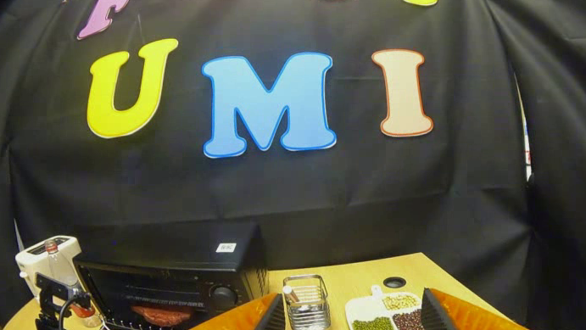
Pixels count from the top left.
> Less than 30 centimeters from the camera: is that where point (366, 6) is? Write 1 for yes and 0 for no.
0
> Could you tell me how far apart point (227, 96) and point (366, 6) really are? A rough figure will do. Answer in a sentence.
Taking depth into account, point (227, 96) and point (366, 6) are 53 centimeters apart.
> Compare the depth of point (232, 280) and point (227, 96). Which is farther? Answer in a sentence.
As for point (232, 280) and point (227, 96), the farther away is point (227, 96).
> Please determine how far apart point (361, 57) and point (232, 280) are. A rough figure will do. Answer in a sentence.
Point (361, 57) and point (232, 280) sit about 68 centimeters from each other.
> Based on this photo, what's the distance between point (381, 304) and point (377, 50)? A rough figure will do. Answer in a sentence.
Going straight from point (381, 304) to point (377, 50) covers 73 centimeters.
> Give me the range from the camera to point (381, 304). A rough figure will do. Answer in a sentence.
The range from the camera to point (381, 304) is 42 centimeters.
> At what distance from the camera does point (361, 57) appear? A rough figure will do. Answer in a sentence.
Along the camera's viewing axis, point (361, 57) is 69 centimeters out.
